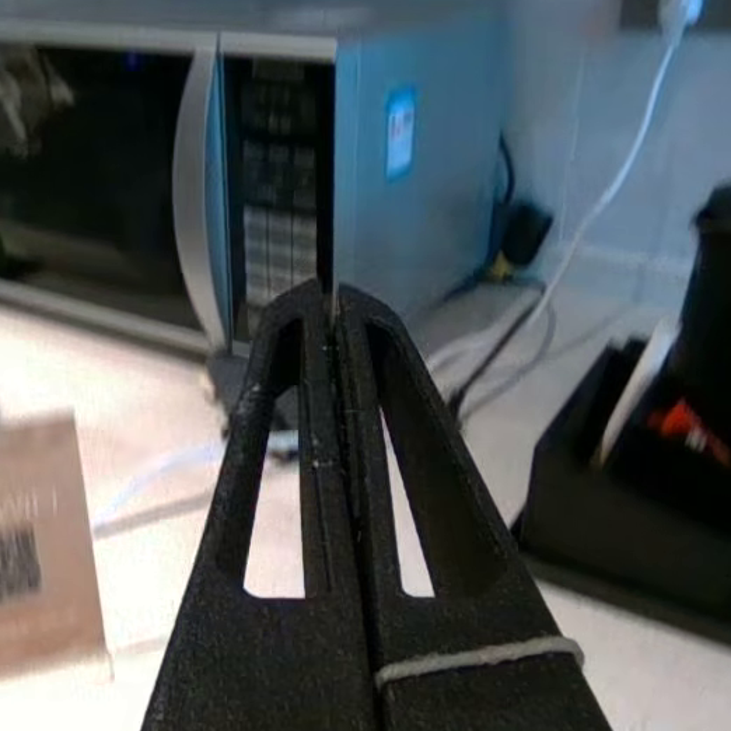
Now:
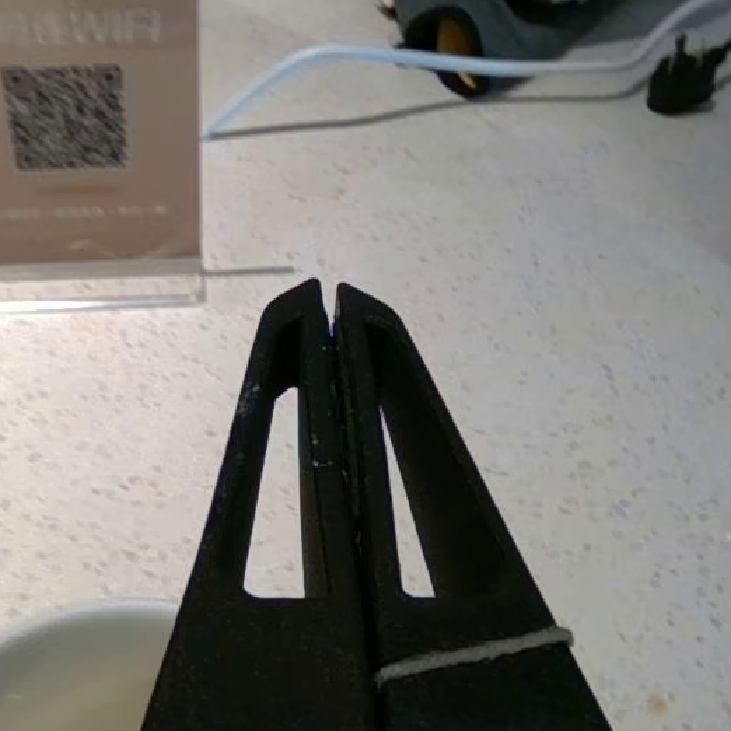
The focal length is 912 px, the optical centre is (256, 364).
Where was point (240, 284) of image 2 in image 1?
[140, 661]
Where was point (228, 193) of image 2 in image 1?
[118, 581]
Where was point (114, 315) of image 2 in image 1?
[47, 708]
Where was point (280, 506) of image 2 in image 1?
out of view
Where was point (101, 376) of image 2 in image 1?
out of view
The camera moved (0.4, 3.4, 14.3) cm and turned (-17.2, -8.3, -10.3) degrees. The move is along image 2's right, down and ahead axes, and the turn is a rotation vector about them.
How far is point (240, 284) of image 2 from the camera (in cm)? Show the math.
Same point in image 1: (140, 661)
Lens distortion: small
With the camera's turn undone = (140, 661) rotated by (17.2, 8.3, 10.3) degrees = (251, 365)
Parallax in y = 365 - 284 = 81 px
Pixels from centre = 365 - 364 = 1 px
Depth = (focal length * move down - pixels from centre * move ahead) / parallax = (912 * 3.4 - 1 * 14.3) / 81 = (3100.8 - 14.3) / 81 = 3086.5 / 81 = 38.1 cm
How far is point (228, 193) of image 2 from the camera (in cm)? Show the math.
Same point in image 1: (118, 581)
Lens distortion: small
With the camera's turn undone = (118, 581) rotated by (17.2, 8.3, 10.3) degrees = (242, 288)
Parallax in y = 288 - 193 = 95 px
Pixels from centre = 288 - 364 = -76 px
Depth = (focal length * move down - pixels from centre * move ahead) / parallax = (912 * 3.4 - (-76) * 14.3) / 95 = (3100.8 - (-1086.8)) / 95 = 4187.6 / 95 = 44.1 cm
